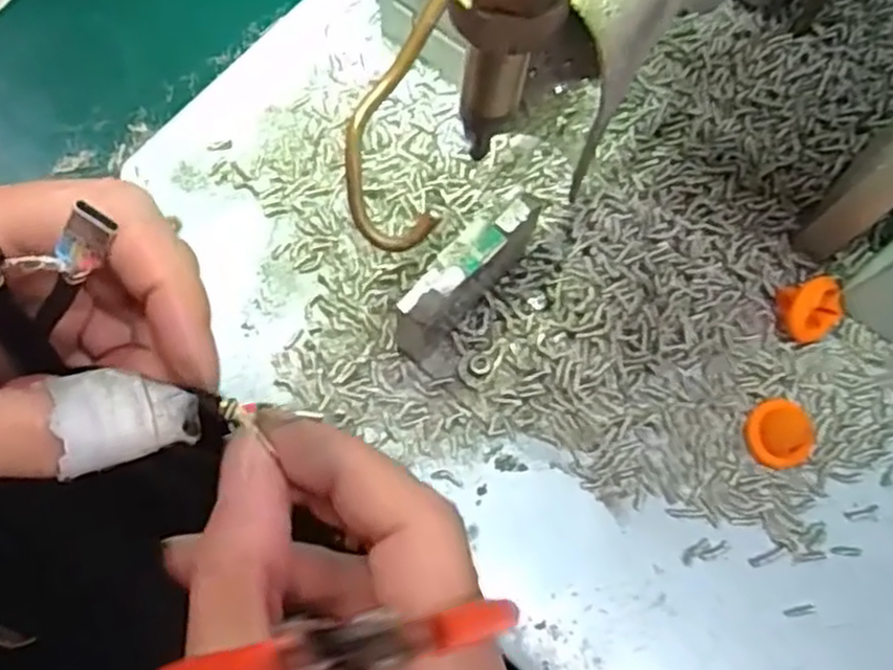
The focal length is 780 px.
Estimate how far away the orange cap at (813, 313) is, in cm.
24.2
